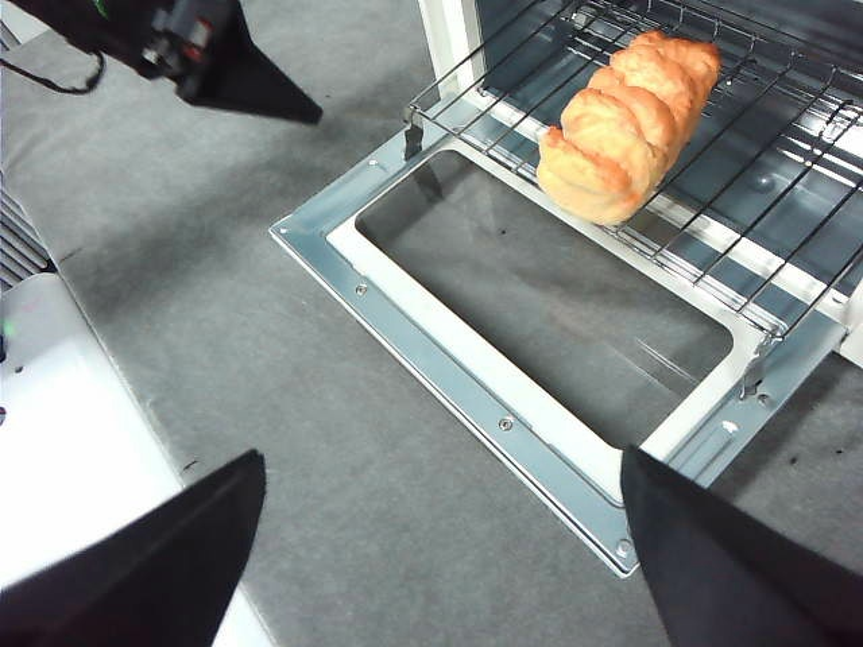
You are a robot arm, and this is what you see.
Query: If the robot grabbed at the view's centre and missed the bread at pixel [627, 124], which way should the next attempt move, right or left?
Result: Right
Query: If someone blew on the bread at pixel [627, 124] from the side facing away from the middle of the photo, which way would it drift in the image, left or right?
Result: Left
